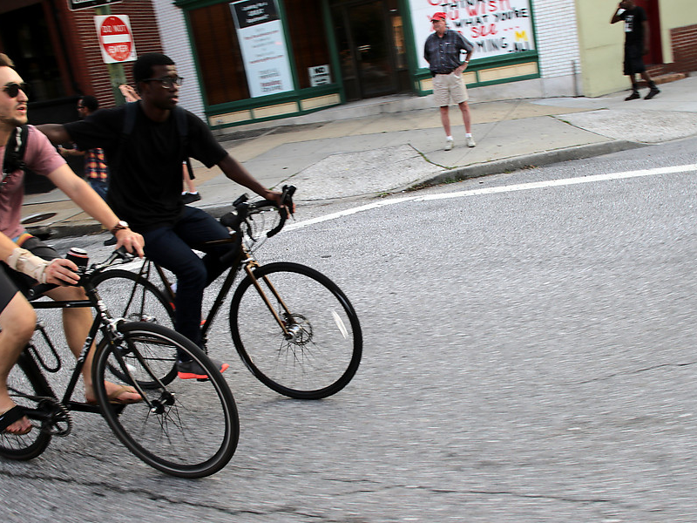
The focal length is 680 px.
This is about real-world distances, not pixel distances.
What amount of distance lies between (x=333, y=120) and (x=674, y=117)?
24.8ft

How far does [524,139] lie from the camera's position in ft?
33.9

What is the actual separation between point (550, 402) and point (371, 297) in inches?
81.3

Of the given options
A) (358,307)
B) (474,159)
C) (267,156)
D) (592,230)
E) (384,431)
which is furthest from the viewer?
(267,156)

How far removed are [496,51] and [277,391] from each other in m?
12.4

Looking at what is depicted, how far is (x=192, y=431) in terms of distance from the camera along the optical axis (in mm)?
3269

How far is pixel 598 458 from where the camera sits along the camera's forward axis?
9.24ft

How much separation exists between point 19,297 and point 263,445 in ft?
4.40

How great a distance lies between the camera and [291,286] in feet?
11.8

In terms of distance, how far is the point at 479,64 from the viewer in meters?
14.7

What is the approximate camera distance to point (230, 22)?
1625 centimetres

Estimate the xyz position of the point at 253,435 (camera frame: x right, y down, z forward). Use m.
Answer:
(-0.48, 0.88, 3.45)

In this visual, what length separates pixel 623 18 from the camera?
12984mm

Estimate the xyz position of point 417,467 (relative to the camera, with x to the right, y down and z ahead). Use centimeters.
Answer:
(30, 90, 295)

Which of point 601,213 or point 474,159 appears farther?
point 474,159

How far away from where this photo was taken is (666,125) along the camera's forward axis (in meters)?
10.2

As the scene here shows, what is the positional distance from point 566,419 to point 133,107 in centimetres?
269

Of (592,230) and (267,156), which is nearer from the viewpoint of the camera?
(592,230)

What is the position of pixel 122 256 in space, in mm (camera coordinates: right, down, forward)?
(-1048, -22, 3169)

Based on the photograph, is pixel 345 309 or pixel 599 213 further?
pixel 599 213

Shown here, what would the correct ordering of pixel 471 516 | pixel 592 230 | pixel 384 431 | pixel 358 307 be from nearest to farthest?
pixel 471 516 < pixel 384 431 < pixel 358 307 < pixel 592 230

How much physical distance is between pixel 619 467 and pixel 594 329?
1.45 meters

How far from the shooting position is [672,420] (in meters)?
3.00
